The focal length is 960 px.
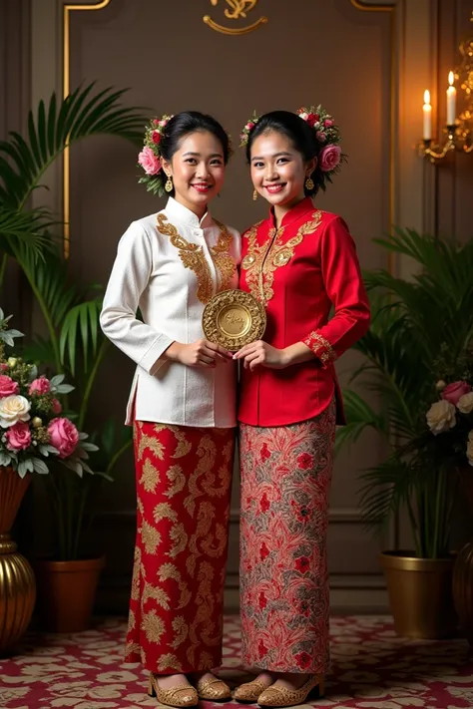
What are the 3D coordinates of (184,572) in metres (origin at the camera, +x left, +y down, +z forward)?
(0.15, 0.64, 2.79)

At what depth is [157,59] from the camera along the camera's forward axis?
4.17m

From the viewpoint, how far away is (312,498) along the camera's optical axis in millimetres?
2752

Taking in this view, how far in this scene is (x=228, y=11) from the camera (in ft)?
13.7

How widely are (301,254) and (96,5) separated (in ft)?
6.52

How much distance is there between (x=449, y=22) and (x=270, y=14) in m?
0.78

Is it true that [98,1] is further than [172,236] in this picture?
Yes

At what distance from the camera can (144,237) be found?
9.30 feet

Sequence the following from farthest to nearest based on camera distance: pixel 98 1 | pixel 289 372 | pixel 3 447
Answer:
1. pixel 98 1
2. pixel 3 447
3. pixel 289 372

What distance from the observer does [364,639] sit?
3676 millimetres

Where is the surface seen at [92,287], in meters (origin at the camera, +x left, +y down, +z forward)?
(0.61, -0.28, 4.05)

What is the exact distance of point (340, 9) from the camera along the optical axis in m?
4.18

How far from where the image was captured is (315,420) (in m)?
2.76

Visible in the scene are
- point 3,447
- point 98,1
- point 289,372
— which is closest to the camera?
point 289,372

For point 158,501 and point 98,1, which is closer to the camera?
point 158,501

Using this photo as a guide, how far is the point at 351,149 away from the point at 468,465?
1508 mm

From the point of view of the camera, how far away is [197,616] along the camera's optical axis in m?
2.82

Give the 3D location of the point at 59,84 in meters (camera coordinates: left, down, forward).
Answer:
(0.76, -1.16, 4.12)

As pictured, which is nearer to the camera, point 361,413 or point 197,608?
point 197,608

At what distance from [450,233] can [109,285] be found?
1.91 meters

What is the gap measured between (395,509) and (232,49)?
2096 mm

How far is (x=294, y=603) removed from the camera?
2717mm

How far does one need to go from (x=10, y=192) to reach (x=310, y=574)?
206 cm
